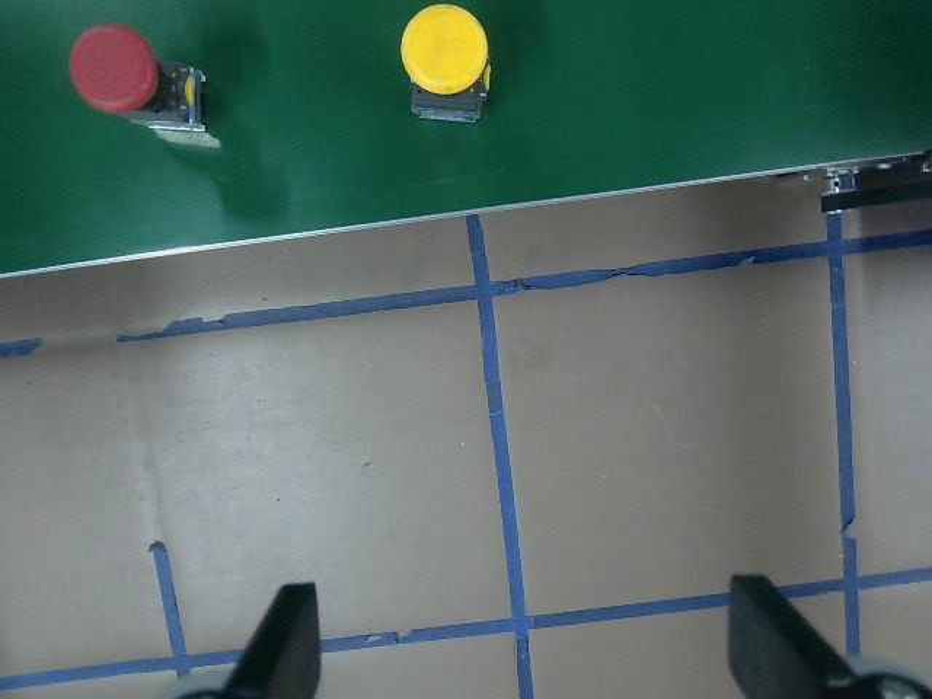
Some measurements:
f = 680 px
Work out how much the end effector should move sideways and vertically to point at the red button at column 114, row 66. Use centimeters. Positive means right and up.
(-17.2, +16.8)
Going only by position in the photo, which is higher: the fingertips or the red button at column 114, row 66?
the red button at column 114, row 66
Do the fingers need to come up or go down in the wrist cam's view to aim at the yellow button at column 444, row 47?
up
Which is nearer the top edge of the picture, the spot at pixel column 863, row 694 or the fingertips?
the fingertips
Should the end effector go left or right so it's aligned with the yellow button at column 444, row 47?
left
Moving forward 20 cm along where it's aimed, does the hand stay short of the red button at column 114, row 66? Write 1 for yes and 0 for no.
0
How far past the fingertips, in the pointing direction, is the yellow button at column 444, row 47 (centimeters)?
18.1
